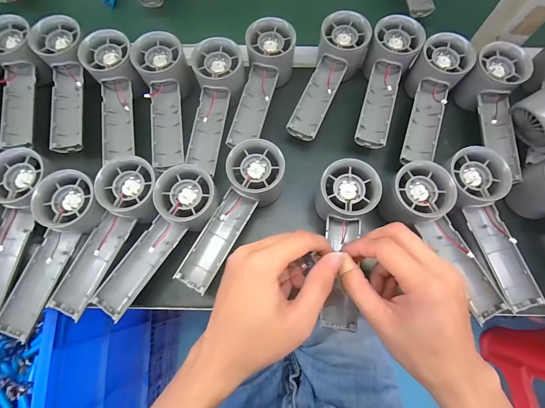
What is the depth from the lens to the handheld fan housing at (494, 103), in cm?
31.3
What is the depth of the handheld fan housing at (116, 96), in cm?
31.1
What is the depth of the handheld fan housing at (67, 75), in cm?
32.8
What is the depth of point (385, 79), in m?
0.291
